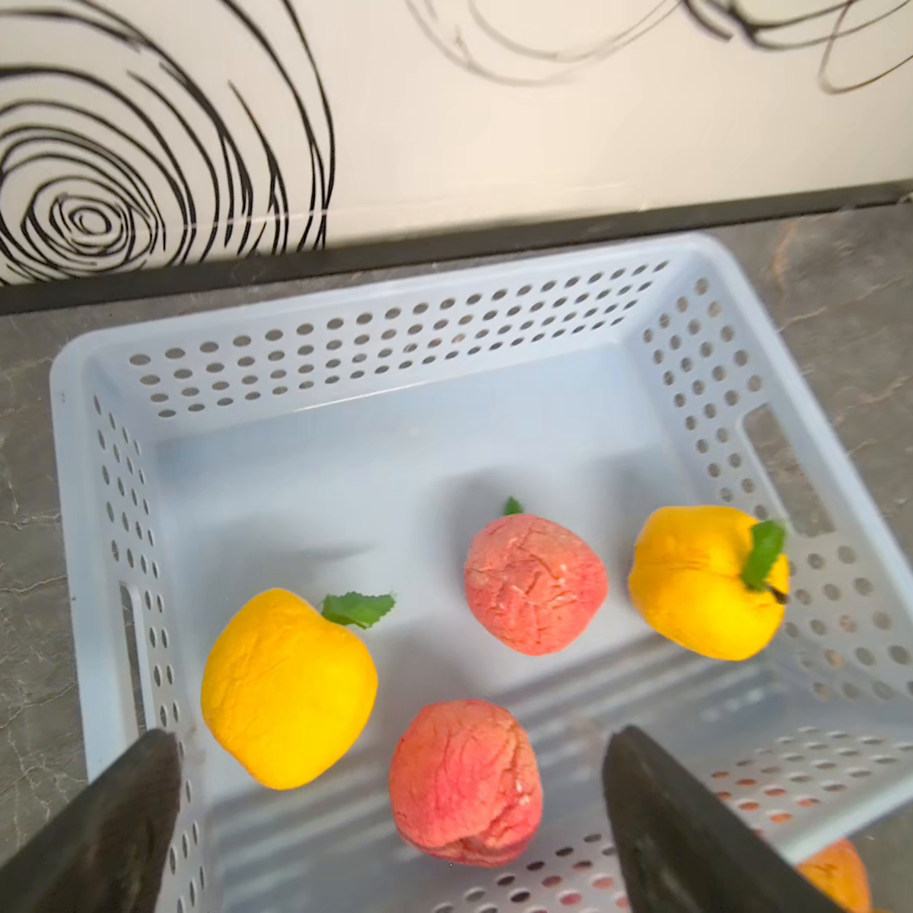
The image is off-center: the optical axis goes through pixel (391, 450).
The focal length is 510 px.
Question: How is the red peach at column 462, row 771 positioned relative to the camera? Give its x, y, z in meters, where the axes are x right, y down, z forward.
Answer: (0.029, 0.114, 0.199)

